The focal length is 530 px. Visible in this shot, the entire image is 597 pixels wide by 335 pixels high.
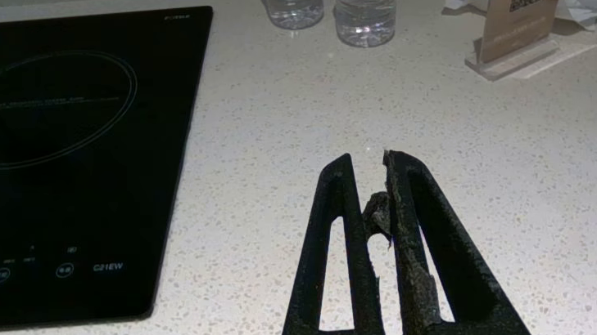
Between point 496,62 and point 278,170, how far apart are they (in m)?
0.249

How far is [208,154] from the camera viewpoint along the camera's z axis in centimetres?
45.9

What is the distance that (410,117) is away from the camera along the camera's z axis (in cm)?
47.0

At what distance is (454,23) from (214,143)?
1.003ft

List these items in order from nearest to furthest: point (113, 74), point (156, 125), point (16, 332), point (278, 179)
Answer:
point (16, 332)
point (278, 179)
point (156, 125)
point (113, 74)

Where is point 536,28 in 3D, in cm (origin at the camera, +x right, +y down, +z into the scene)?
(24.0, -14.0, 51.2)

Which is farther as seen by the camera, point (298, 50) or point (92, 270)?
point (298, 50)

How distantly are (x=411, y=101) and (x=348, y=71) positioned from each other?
79mm

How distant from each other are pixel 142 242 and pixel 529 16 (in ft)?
1.334

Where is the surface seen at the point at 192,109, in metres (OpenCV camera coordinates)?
(-0.100, -0.055, 0.506)

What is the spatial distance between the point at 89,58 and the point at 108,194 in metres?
0.218

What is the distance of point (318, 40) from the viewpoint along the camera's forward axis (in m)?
0.579

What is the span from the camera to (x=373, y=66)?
534mm

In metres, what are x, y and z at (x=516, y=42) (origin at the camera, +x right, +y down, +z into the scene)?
(0.216, -0.124, 0.507)

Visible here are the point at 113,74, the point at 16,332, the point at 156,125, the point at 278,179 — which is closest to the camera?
the point at 16,332

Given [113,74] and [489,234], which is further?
[113,74]

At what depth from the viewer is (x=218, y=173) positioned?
1.446 ft

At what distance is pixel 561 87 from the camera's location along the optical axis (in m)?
0.481

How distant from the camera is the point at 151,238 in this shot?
0.394 metres

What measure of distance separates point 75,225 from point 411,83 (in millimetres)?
322

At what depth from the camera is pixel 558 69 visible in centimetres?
50.2

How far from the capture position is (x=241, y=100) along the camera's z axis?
511mm
